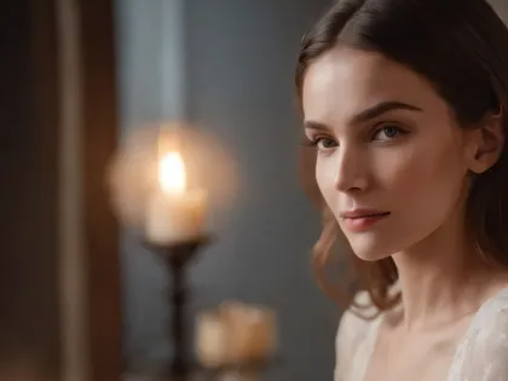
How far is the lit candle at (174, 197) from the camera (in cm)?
295.5
